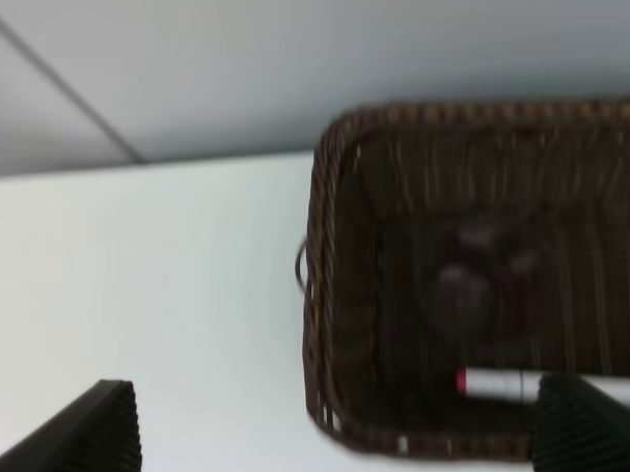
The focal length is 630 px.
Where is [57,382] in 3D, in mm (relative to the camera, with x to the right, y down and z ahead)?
(-170, 97, 419)

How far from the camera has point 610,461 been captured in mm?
95

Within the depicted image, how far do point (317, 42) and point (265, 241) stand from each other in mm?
135

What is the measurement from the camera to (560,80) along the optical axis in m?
0.413

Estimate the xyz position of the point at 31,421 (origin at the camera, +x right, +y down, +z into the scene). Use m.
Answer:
(-0.185, 0.122, 0.415)

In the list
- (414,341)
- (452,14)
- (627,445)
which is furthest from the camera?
(414,341)

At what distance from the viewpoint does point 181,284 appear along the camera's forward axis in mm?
427

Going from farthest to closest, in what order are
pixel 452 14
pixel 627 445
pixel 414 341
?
1. pixel 414 341
2. pixel 452 14
3. pixel 627 445

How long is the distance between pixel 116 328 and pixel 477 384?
237 mm

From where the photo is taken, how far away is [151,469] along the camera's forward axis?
1.312 feet

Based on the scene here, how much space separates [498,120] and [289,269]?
0.165m

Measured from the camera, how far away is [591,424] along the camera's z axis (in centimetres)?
10.1

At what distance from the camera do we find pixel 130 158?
51.4cm

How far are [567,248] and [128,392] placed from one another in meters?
0.352

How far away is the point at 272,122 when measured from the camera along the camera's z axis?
464mm

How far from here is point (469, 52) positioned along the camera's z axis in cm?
37.7

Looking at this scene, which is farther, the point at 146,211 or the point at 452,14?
the point at 146,211

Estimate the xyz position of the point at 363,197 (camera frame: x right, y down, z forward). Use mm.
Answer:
(31, -24, 397)

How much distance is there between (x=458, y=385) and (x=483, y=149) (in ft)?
0.473

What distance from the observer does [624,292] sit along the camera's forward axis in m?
0.397

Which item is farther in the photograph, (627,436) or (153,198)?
(153,198)

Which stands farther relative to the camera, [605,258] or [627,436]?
[605,258]
